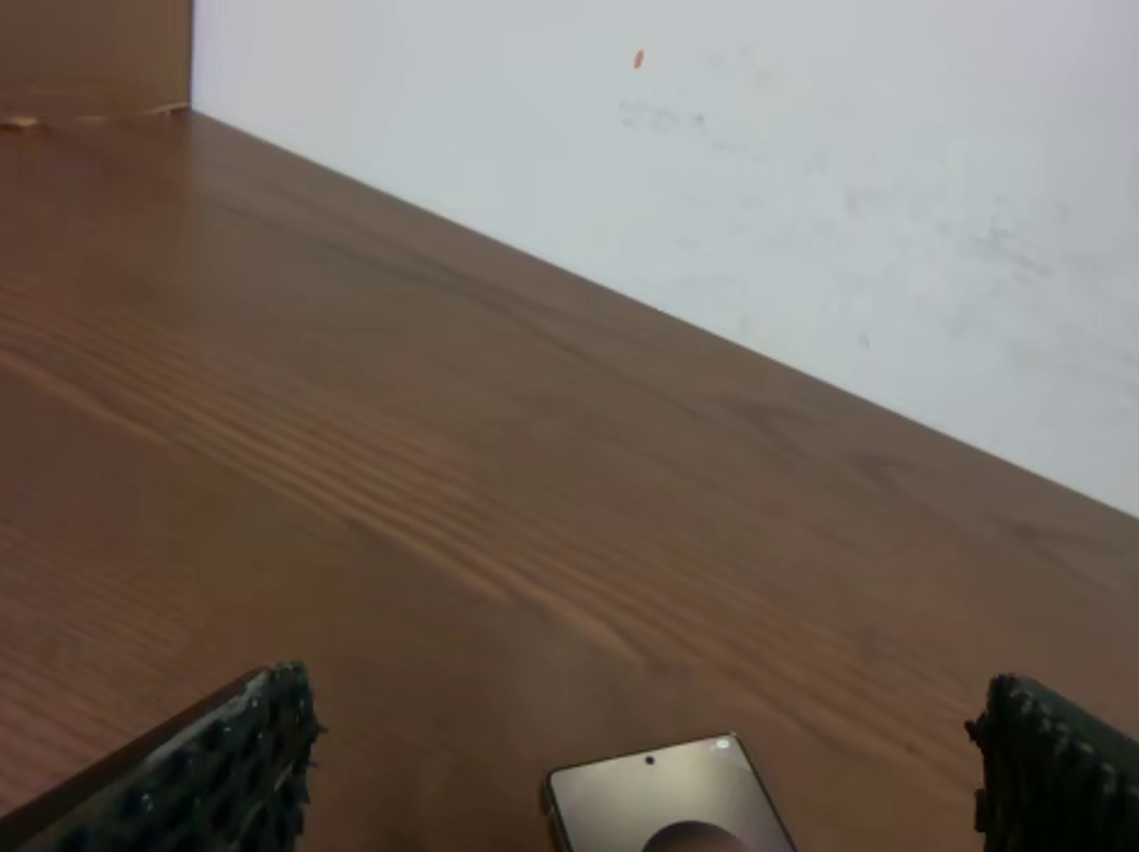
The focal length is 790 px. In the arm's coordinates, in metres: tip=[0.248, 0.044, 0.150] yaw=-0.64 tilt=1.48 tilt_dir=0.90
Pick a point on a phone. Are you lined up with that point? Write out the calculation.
Phone: at (661, 811)
Spot straight below the gripper: below the image
Offset right in the image ≈ 0.052 m
Offset up in the image ≈ 0.091 m
Image right, in the arm's axes = (cos(yaw), sin(yaw)) = (cos(-0.64), sin(-0.64)) = (0.802, -0.597)
Image up, in the arm's axes = (-sin(yaw), cos(yaw)) = (0.597, 0.802)
Move = offset right * image right + offset up * image up = 0.052 * (0.802, -0.597) + 0.091 * (0.597, 0.802) = (0.096, 0.042) m
Goal = tip + move = (0.248, 0.044) + (0.096, 0.042) = (0.344, 0.086) m
Length of the move = sqrt(0.096^2 + 0.042^2) = 0.105 m
Lined up (within 0.02 m)? 0.105 >= 0.02, so no
